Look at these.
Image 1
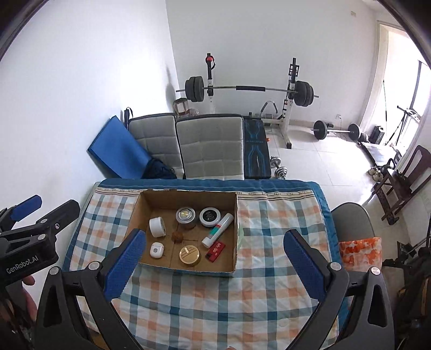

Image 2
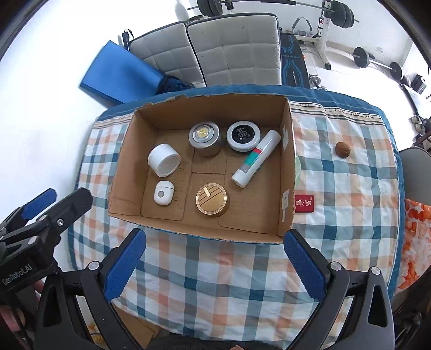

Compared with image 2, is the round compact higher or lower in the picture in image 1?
lower
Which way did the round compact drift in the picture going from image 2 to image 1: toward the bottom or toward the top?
toward the bottom
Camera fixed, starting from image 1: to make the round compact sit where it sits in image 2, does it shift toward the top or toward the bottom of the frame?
toward the top
